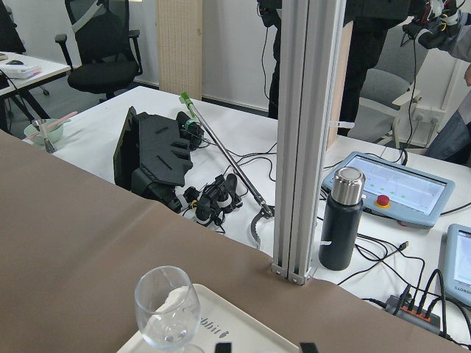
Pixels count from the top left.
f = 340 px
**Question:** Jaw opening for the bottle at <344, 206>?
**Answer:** 0.065 m

